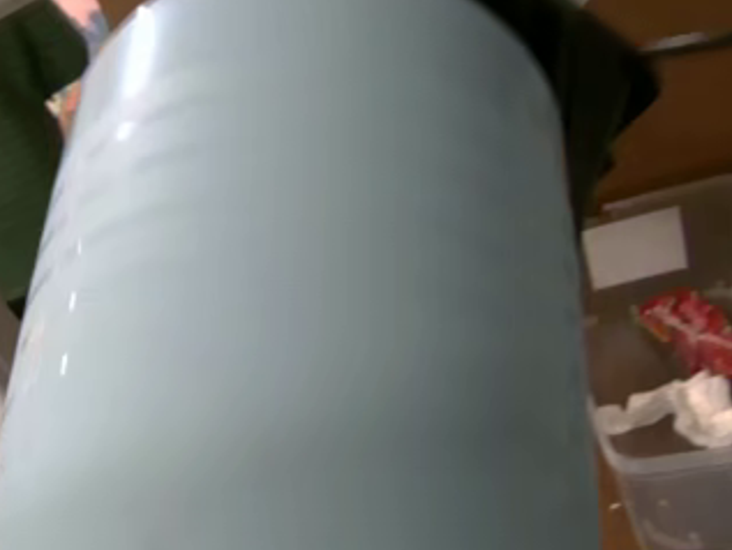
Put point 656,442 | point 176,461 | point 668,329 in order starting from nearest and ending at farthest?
point 176,461 < point 656,442 < point 668,329

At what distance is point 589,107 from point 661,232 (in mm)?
589

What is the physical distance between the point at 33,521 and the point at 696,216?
28.10 inches

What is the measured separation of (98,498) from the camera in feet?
0.19

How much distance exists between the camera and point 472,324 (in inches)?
2.73

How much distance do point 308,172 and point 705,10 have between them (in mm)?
907

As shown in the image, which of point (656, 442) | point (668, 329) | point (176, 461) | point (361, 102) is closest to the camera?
point (176, 461)

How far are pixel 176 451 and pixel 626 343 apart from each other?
0.68 m

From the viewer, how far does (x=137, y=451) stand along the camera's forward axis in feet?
0.19

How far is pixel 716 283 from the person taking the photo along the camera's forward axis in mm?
724

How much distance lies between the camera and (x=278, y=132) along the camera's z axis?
0.07m

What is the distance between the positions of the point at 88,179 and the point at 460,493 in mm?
51

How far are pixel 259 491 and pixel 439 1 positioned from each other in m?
0.06

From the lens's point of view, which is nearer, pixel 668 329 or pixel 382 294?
pixel 382 294

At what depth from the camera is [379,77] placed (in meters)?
0.08

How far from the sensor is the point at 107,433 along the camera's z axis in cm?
6.0

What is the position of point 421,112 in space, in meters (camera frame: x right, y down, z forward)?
(0.005, -0.017, 0.080)

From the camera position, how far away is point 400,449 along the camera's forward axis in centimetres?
6.0

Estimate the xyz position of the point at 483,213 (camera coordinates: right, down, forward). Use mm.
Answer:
(11, -6, 77)

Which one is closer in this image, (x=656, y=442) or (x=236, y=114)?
(x=236, y=114)

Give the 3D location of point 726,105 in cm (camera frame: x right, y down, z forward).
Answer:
(39.6, -18.8, 90.9)

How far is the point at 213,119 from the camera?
7.6 centimetres
